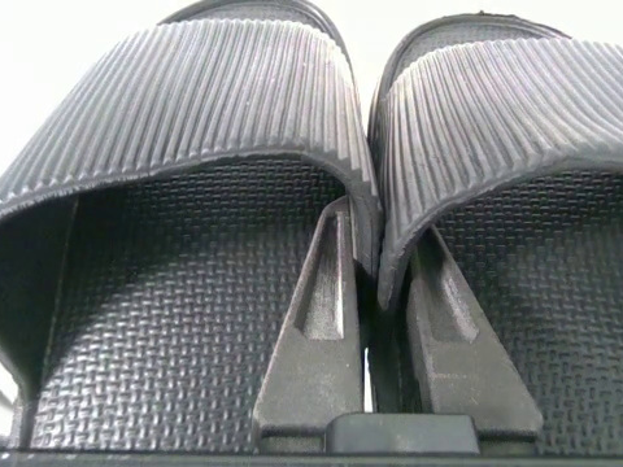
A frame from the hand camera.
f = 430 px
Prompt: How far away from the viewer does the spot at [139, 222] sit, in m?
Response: 0.138m or so.

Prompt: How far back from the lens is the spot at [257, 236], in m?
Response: It's roughly 0.137m from the lens.

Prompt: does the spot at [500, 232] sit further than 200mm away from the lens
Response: nope

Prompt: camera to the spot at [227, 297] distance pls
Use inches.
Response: Its depth is about 4.9in.

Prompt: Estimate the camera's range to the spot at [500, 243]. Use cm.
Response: Somewhere near 12.7cm.

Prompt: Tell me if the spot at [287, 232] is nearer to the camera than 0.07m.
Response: nope

